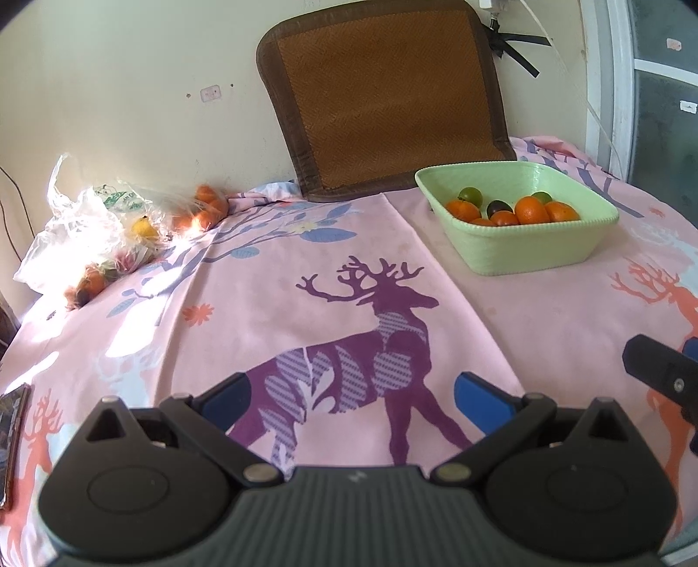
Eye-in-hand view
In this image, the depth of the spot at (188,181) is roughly 0.481 m.
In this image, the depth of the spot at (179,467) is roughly 0.052 m.
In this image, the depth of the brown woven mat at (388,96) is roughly 0.437 m.
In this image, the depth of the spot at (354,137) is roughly 0.472 m.
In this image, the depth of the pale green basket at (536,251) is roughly 0.221 m.
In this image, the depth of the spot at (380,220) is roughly 0.355 m.
